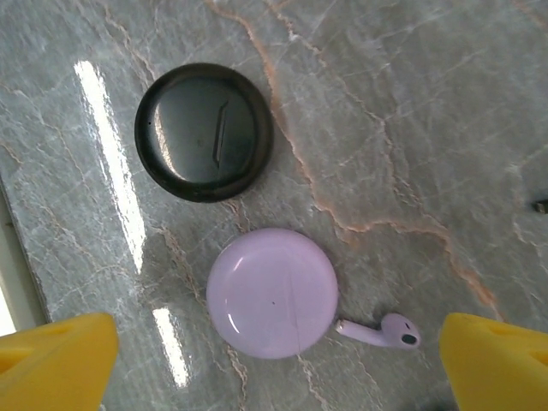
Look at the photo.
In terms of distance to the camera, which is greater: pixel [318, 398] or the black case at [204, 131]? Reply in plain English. pixel [318, 398]
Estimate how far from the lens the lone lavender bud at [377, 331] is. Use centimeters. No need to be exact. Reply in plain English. I'd say 14 centimeters.
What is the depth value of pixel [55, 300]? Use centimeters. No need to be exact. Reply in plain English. Somewhere near 13 centimeters.
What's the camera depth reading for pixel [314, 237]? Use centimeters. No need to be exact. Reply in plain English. It's 14 centimeters away.
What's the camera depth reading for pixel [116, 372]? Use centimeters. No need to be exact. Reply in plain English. About 14 centimeters from the camera.
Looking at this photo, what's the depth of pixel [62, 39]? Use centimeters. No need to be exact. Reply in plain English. It's roughly 13 centimeters from the lens.
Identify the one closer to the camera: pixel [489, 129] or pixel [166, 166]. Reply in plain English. I'd say pixel [166, 166].
